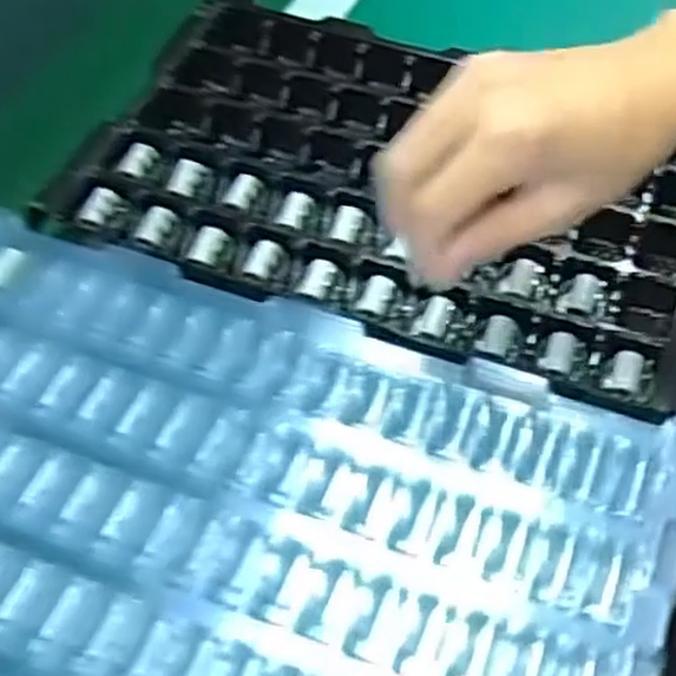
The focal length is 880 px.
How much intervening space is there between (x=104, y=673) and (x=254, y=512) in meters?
0.080

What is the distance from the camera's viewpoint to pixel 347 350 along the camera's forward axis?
1.343ft

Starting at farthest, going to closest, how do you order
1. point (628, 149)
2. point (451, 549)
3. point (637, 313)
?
point (637, 313) → point (451, 549) → point (628, 149)

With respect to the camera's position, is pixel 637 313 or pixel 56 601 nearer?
pixel 56 601

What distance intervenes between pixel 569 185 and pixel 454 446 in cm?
12.9

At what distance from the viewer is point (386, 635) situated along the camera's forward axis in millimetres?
357

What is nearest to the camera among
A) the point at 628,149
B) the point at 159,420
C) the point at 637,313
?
the point at 628,149

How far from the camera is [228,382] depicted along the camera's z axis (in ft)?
1.381

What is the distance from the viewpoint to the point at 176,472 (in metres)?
0.397

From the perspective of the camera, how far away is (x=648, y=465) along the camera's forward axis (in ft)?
1.206

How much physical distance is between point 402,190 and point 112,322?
17.4 cm

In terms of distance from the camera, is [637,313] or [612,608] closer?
[612,608]

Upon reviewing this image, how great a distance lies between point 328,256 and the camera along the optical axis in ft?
1.524

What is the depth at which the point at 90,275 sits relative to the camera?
1.474 feet

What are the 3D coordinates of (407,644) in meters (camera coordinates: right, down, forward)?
(0.028, 0.119, 0.349)

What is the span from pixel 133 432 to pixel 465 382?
14.9 centimetres

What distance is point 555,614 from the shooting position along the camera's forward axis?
0.337 metres

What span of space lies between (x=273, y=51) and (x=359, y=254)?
0.184 metres

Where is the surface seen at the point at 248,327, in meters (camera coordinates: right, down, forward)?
(-0.041, -0.006, 0.424)

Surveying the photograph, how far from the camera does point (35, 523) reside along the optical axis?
0.393 m

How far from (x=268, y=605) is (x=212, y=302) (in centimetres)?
14.4

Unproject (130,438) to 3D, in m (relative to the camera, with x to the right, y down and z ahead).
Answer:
(-0.090, 0.044, 0.410)

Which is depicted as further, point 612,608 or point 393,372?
point 393,372
